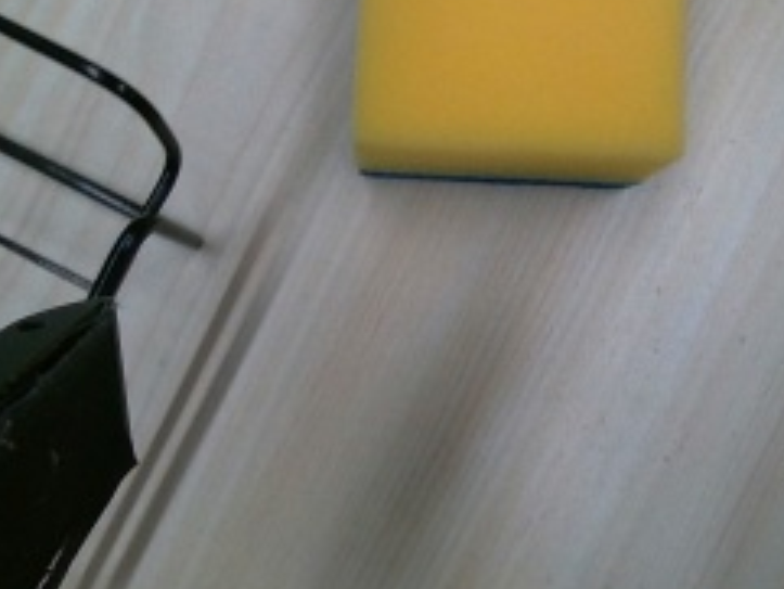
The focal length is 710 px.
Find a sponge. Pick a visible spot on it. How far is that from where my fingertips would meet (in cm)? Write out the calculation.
Where the fingertips would meet: pixel (467, 327), depth ≈ 11.2 cm
Sponge: pixel (522, 50), depth ≈ 14.5 cm
Ahead = object depth − fingertip depth = 14.5 − 11.2 = 3.3 cm
Right of the fingertips ≈ 1.4 cm
Down from the fingertips ≈ -5.5 cm
Total distance = √(ahead² + right² + down²) = √(3.3² + 1.4² + (-5.5)²) = 6.6 cm
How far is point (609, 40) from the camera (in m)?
0.14
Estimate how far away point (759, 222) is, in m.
0.18
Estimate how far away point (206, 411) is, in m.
0.17
